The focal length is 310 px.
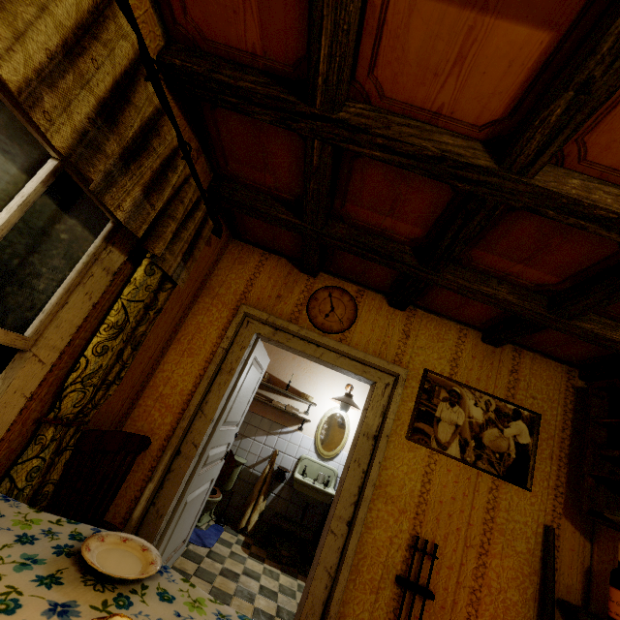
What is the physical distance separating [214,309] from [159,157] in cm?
151

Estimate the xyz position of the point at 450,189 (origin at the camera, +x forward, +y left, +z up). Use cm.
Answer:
(159, -72, 62)

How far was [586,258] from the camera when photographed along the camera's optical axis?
1648mm

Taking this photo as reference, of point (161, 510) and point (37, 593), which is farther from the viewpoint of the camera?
point (161, 510)

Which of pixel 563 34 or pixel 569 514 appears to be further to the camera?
pixel 569 514

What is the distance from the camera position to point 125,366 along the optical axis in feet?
5.92

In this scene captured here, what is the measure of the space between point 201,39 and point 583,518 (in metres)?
3.83

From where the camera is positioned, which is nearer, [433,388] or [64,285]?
[64,285]

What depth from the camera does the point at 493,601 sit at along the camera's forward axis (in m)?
2.10

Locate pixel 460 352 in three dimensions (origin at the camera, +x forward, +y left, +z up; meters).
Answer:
(2.68, -1.30, -0.36)

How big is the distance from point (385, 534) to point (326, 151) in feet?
8.25

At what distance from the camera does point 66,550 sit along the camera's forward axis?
3.68 ft

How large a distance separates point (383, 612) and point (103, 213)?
2958 mm

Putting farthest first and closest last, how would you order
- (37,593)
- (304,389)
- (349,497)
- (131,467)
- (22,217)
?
(304,389), (349,497), (131,467), (22,217), (37,593)

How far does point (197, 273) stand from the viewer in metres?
2.57

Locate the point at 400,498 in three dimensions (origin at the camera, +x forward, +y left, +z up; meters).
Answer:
(2.29, -0.67, -1.39)

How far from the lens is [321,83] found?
125 cm

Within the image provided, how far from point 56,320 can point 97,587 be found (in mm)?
1082

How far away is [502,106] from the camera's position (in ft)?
3.86

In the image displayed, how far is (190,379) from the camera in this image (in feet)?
8.25

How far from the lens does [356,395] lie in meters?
5.11

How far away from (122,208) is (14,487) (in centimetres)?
133

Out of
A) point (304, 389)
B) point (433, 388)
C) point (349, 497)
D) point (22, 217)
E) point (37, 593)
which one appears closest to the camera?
point (37, 593)
